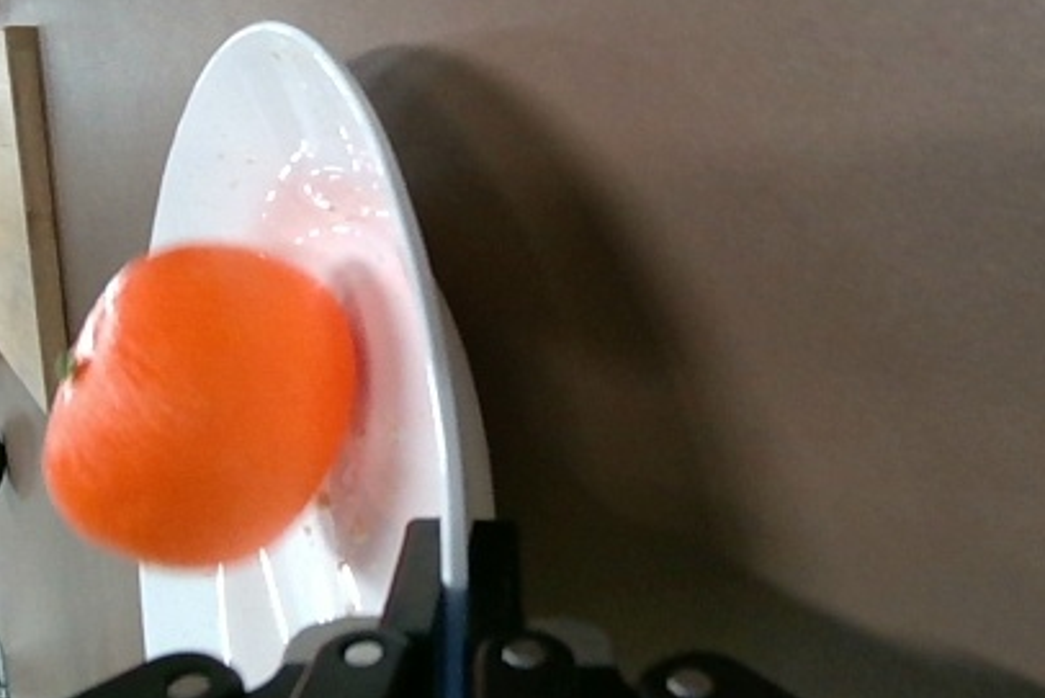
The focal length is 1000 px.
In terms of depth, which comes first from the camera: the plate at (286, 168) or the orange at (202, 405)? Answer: The orange is in front.
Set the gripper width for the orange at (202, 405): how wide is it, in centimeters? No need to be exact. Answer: I'd put it at 6 cm.
